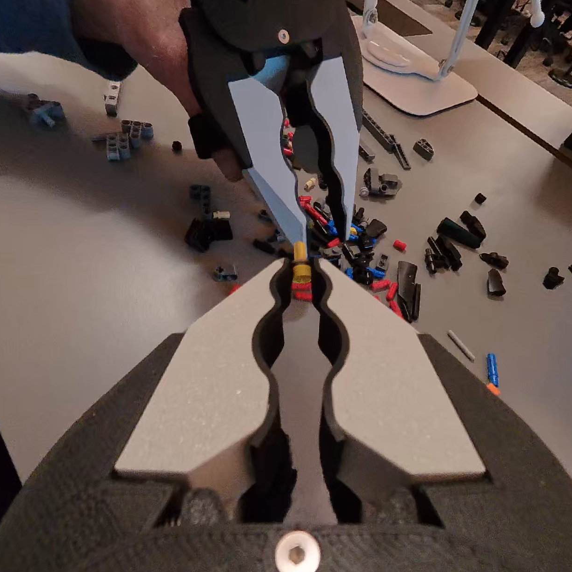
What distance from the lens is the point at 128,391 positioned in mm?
78

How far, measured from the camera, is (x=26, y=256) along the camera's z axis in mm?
227

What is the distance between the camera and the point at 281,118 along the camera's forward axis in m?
0.201

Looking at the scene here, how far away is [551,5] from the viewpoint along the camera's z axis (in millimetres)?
1596

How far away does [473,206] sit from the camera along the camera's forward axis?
0.351 metres

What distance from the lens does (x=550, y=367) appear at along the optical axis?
0.254 meters

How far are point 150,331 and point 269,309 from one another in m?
0.135

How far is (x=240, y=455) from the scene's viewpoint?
67 millimetres

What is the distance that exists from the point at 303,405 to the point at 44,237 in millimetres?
187

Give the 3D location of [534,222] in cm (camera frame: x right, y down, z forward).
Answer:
(24.2, -6.0, 35.6)

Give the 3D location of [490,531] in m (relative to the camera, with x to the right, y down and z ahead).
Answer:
(0.031, 0.037, 0.053)

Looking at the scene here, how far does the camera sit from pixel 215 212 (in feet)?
0.916

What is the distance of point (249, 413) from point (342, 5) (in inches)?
8.63

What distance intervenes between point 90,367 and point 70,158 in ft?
0.551

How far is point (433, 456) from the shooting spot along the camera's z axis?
0.064 m

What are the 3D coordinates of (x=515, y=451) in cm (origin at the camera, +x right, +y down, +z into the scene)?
(4.1, 3.0, 6.4)
